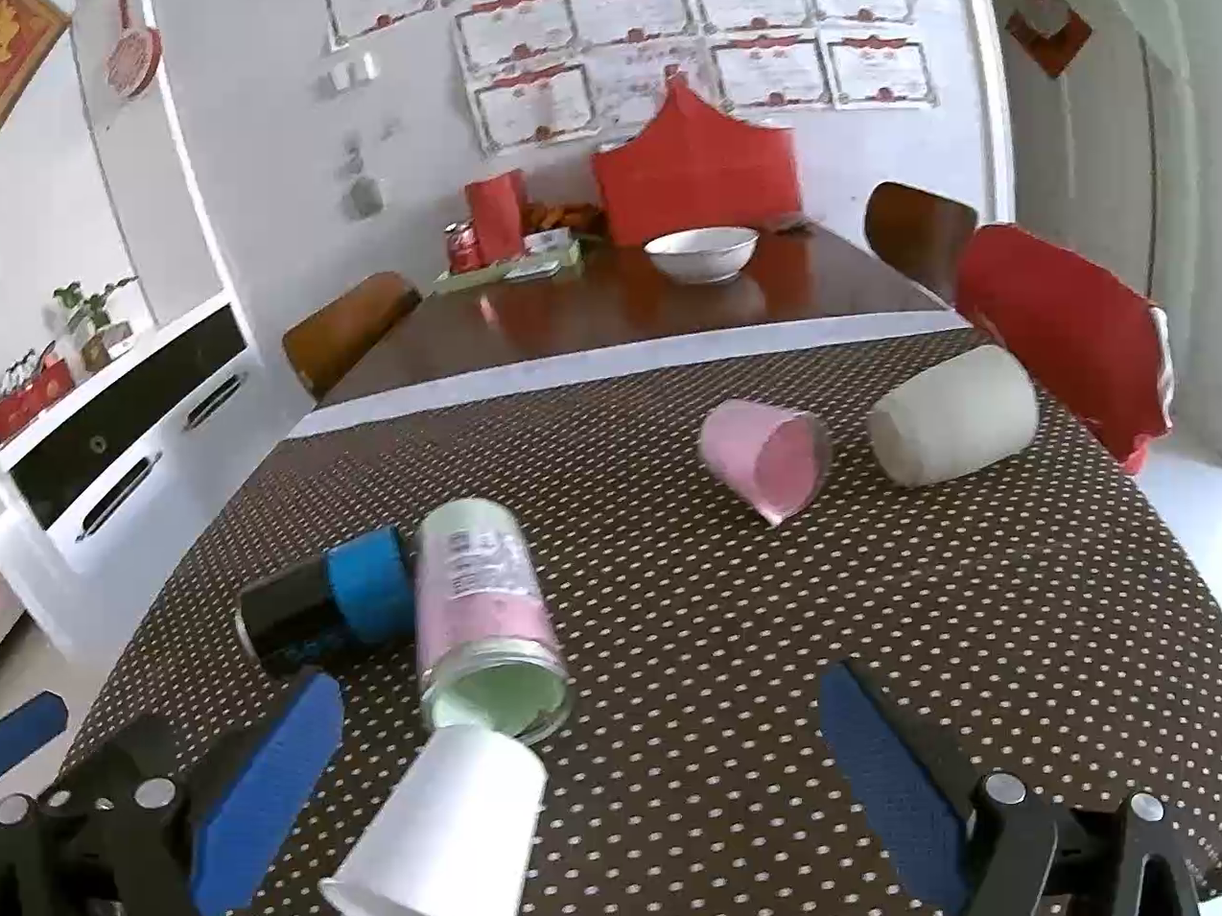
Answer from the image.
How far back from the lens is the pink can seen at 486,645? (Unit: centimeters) 24.5
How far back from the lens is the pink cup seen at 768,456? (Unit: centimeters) 35.0
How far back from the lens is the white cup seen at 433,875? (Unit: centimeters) 16.2
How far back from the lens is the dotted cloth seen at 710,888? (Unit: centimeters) 19.3
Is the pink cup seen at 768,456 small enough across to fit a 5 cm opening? no
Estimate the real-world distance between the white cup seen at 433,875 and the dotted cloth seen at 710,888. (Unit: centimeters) 10.9
